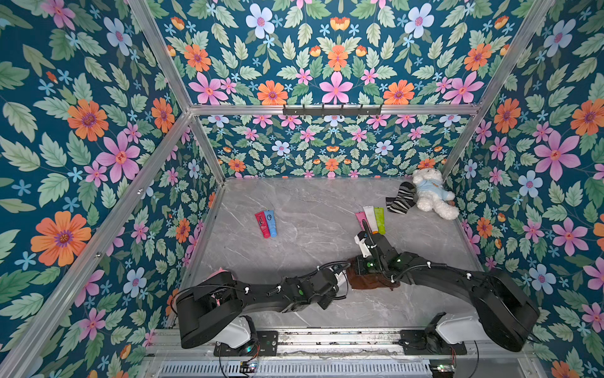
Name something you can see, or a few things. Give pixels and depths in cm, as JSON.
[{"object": "white teddy bear", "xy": [432, 195], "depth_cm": 104.6}, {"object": "striped black white sock", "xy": [407, 197], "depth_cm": 111.8}]
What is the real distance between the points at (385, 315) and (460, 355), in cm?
24.3
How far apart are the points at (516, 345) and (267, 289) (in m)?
0.498
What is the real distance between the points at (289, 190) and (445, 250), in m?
0.765
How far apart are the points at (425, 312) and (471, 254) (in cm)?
38.2
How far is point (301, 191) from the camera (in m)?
1.170
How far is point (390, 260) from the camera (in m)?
0.679
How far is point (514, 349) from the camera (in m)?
0.427
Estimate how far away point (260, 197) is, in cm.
114.5
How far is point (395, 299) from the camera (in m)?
0.841
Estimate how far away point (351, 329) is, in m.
0.789
